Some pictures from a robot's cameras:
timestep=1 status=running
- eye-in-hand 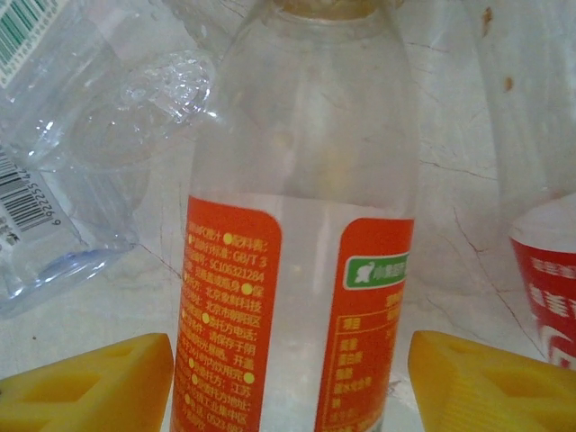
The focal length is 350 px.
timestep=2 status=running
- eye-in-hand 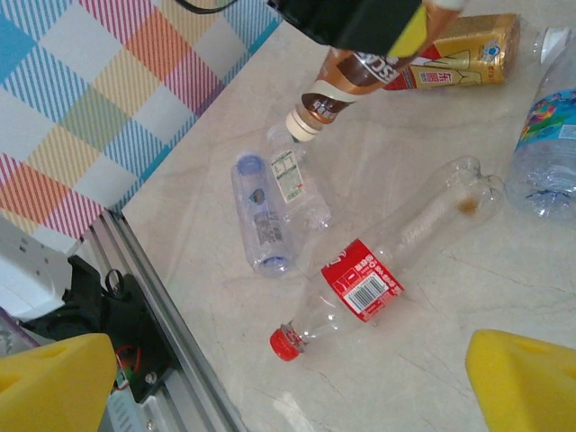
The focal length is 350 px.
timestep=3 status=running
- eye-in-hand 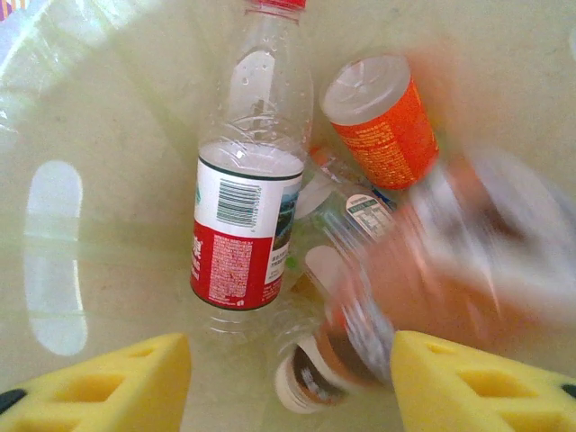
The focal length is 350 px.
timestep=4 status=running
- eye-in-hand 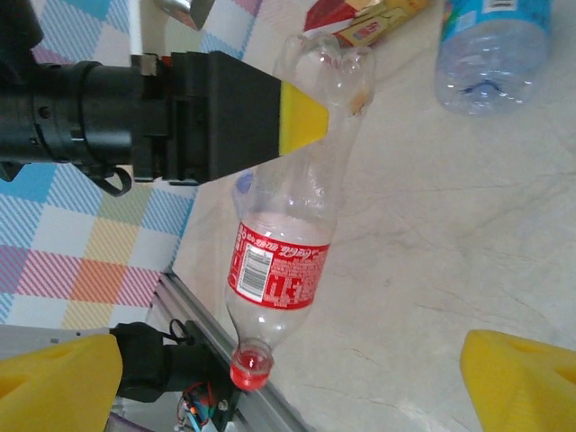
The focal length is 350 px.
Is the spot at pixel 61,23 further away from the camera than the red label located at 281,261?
yes
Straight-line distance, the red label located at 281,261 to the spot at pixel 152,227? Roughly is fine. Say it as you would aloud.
six hundred ten millimetres
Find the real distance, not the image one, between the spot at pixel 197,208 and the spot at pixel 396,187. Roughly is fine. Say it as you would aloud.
four hundred seventy-two millimetres
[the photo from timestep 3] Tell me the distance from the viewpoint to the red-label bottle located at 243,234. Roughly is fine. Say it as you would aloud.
one hundred ninety-eight millimetres
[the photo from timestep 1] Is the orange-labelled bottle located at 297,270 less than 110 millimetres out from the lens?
yes
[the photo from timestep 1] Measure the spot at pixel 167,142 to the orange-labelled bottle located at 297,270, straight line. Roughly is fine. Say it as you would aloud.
ninety millimetres
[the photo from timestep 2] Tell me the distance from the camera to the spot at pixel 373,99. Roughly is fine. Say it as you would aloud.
four hundred sixty-one millimetres
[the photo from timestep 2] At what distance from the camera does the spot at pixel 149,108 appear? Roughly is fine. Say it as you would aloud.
six hundred seventy millimetres
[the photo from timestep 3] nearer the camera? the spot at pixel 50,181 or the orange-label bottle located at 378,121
the spot at pixel 50,181
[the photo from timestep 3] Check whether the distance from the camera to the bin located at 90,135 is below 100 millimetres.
no
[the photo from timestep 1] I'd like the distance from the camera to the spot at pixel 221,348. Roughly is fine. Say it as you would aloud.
seventy-one millimetres
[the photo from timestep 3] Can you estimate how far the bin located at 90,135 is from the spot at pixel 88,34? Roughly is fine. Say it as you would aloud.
forty-four millimetres
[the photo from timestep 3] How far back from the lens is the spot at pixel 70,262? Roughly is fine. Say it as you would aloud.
one hundred sixty-four millimetres
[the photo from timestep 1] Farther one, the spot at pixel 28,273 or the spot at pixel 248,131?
the spot at pixel 28,273
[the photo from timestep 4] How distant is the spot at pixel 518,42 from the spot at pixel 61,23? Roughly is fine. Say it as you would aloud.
six hundred ninety millimetres
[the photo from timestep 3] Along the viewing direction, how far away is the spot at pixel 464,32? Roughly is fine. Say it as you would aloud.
one hundred eighty-one millimetres
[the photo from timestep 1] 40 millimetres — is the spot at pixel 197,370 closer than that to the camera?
no
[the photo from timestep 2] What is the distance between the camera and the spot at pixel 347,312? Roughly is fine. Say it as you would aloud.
three hundred fourteen millimetres
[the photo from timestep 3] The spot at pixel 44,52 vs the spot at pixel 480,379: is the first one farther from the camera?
yes
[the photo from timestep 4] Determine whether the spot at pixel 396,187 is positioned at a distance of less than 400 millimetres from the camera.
yes
